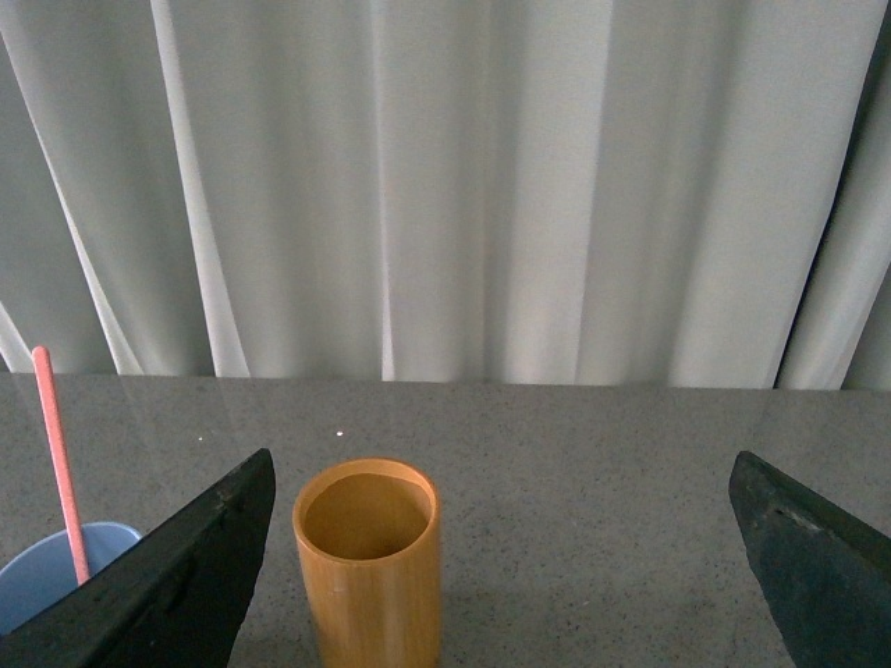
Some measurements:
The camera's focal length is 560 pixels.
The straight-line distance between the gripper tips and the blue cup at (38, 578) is 35cm.
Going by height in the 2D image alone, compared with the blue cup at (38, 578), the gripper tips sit higher.
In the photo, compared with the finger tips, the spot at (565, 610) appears lower.
